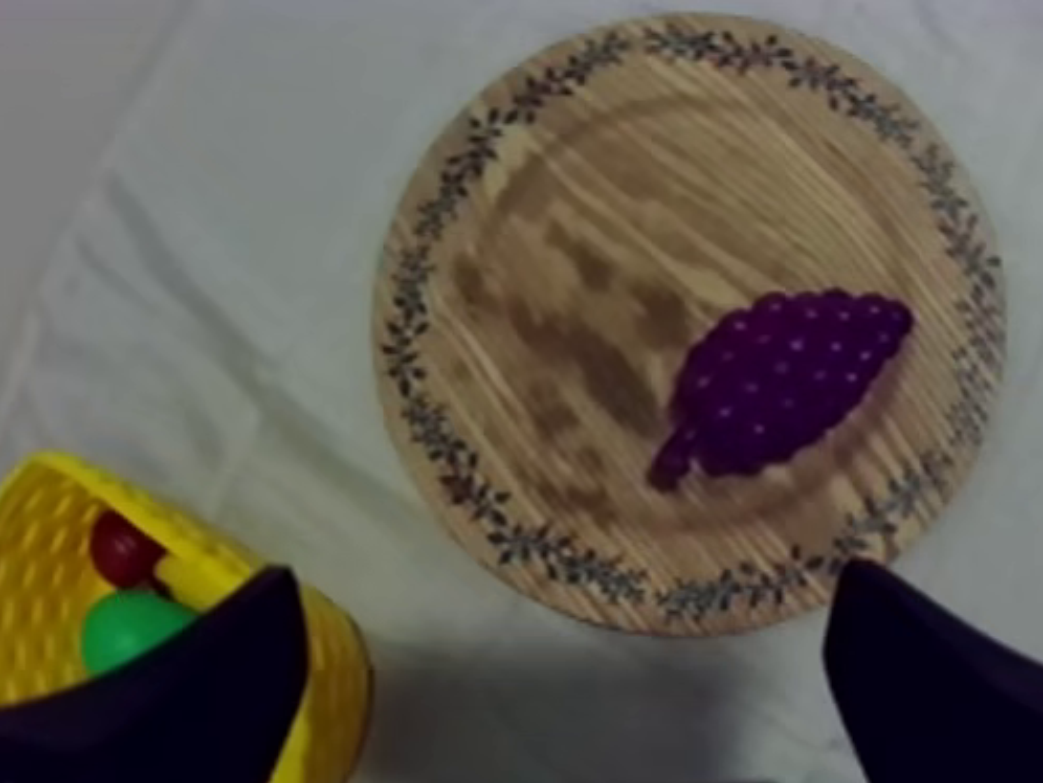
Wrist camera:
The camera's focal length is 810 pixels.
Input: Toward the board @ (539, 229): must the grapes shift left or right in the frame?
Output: Left
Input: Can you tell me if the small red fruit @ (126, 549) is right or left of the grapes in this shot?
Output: Left
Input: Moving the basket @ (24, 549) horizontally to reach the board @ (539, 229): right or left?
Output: Right
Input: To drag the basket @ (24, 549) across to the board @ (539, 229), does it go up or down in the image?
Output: Up
